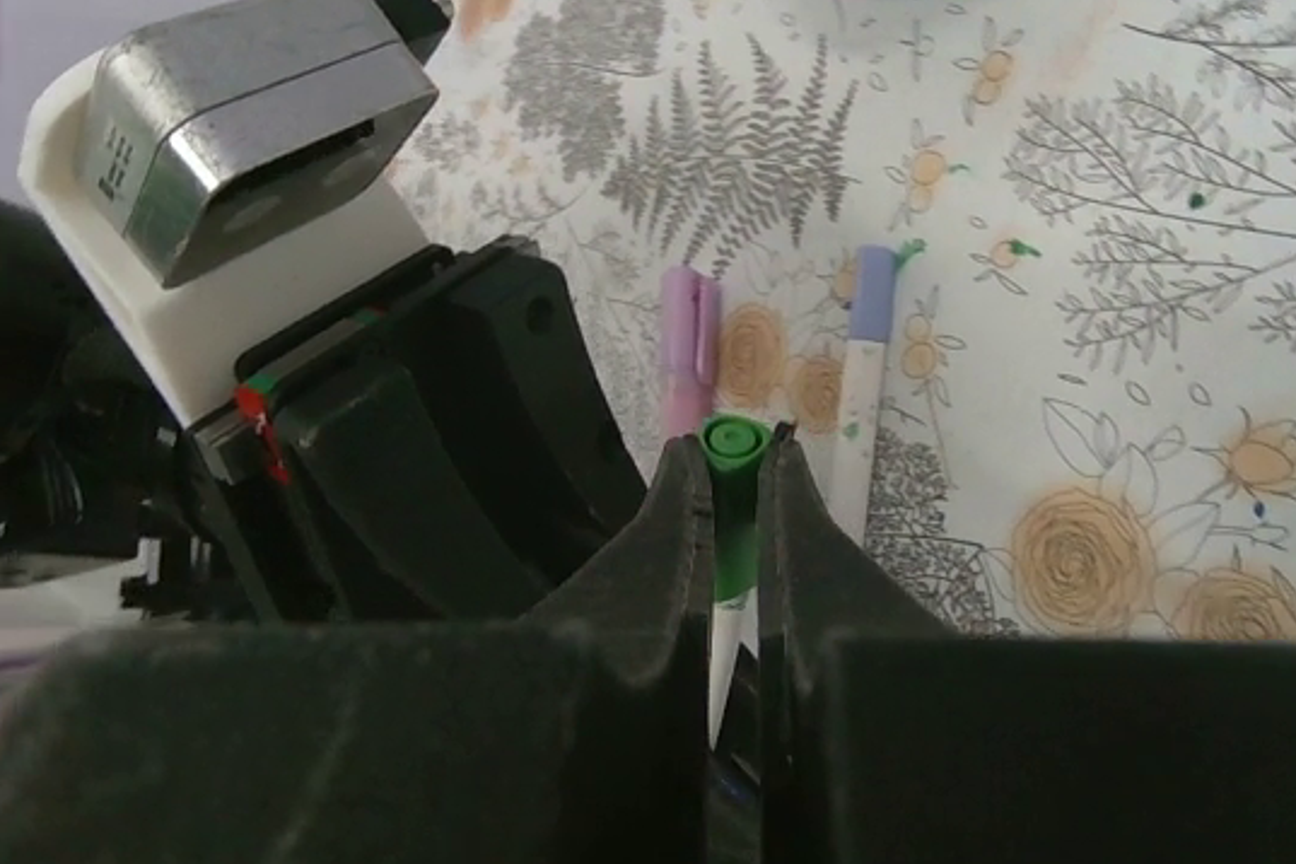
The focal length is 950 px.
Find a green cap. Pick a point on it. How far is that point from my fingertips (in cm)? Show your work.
Where the fingertips would meet: pixel (742, 463), depth ~ 14.9 cm
Green cap: pixel (737, 440), depth ~ 14.1 cm
Forward = object depth - fingertip depth = 14.1 - 14.9 = -0.8 cm
Right of the fingertips ~ -0.1 cm
Down from the fingertips ~ -0.4 cm
Straight-line distance = sqrt(forward**2 + right**2 + down**2) = sqrt((-0.8)**2 + (-0.1)**2 + (-0.4)**2) = 0.9 cm
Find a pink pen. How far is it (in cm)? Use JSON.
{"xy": [689, 300], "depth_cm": 35.5}
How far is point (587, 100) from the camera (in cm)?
46.5
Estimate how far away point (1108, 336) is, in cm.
24.6
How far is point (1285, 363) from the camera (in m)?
0.213
